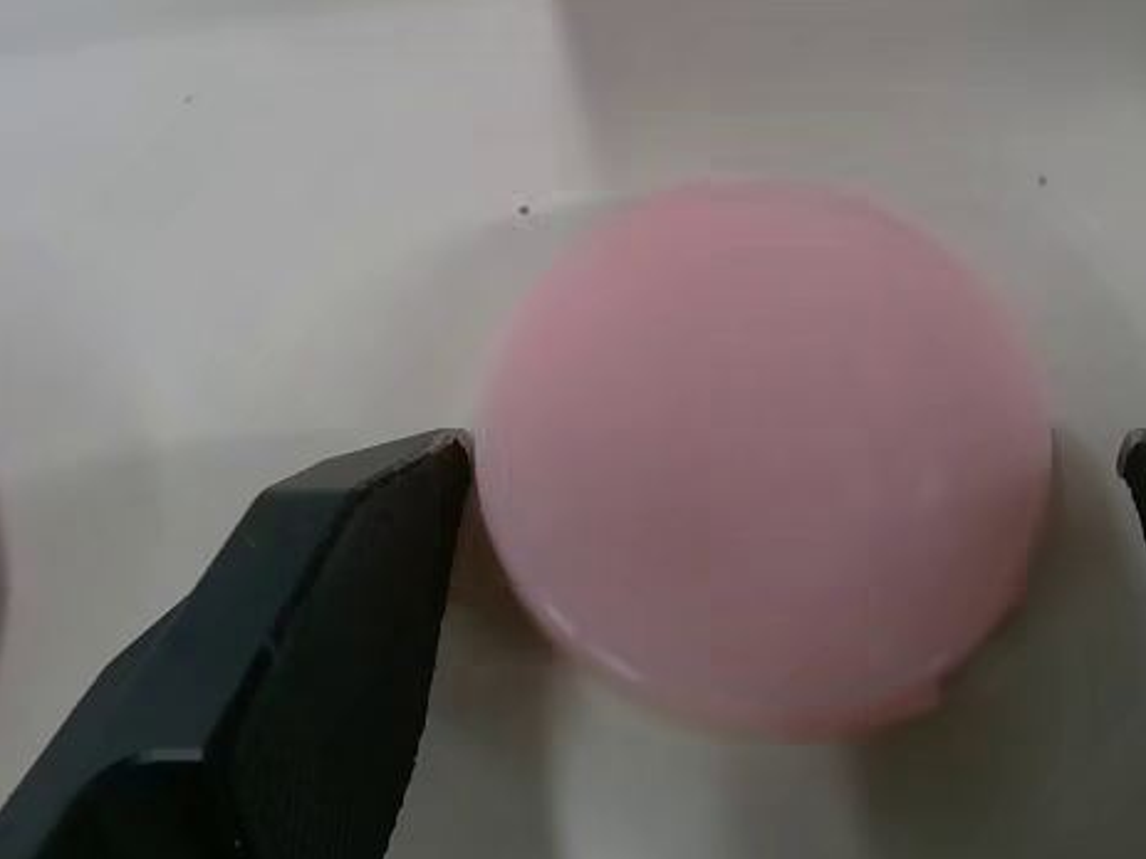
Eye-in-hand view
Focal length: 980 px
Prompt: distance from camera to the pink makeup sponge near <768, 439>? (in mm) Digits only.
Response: 90

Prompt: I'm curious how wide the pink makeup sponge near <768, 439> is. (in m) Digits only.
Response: 0.054

